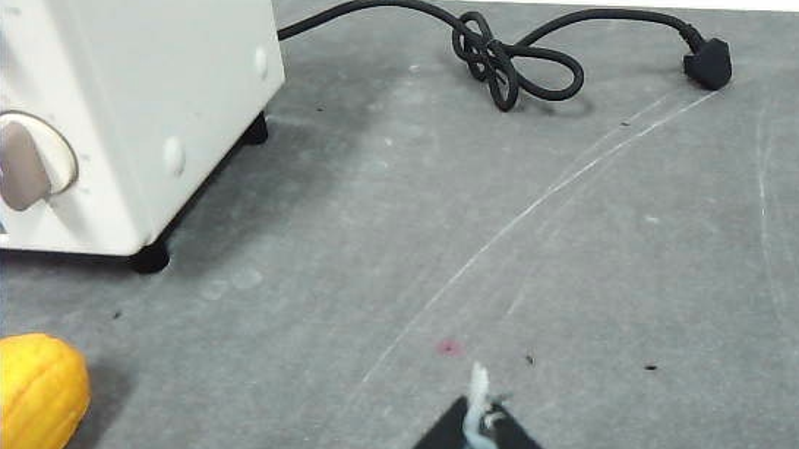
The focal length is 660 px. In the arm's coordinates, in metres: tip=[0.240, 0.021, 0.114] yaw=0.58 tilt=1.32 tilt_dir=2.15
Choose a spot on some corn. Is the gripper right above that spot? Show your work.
Corn: pixel (43, 372)
Spot straight below the gripper: below the picture
Gap right in the picture ≈ -0.152 m
Gap up in the picture ≈ 0.080 m
Picture right, in the arm's axes = (cos(yaw), sin(yaw)) = (cos(0.58), sin(0.58)) = (0.836, 0.548)
Picture up, in the arm's axes = (-sin(yaw), cos(yaw)) = (-0.548, 0.836)
Move = gap right · picture right + gap up · picture up = -0.152 · (0.836, 0.548) + 0.080 · (-0.548, 0.836) = (-0.171, -0.016) m
New position = tip + move = (0.240, 0.021) + (-0.171, -0.016) = (0.069, 0.005) m
Distance to move = √((-0.171)² + (-0.016)²) = 0.172 m
Lined up (within 0.02 m)? 0.172 ≥ 0.02, so no
